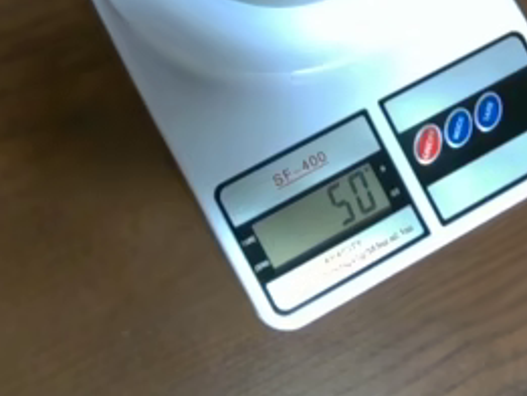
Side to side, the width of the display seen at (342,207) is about 2 cm.
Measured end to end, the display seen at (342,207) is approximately 5 cm.
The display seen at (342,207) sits 25 cm from the camera.
